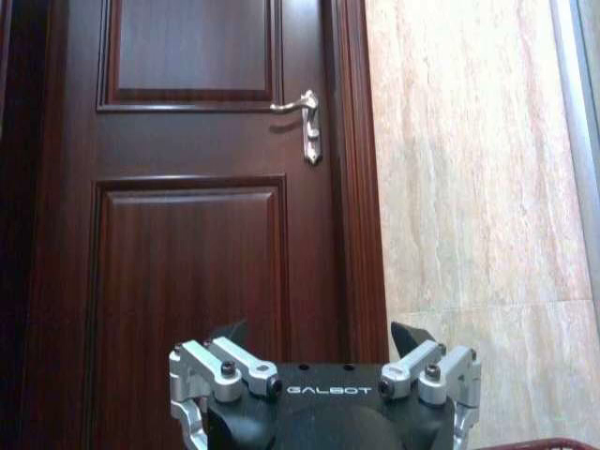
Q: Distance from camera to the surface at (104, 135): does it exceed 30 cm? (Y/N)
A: Y
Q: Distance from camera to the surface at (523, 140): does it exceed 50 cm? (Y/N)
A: Y
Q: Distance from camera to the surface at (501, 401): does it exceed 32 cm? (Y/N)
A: Y
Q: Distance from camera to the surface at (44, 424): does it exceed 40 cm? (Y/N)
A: Y
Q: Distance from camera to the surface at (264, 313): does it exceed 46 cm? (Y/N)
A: Y
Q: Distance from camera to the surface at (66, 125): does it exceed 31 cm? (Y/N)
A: Y
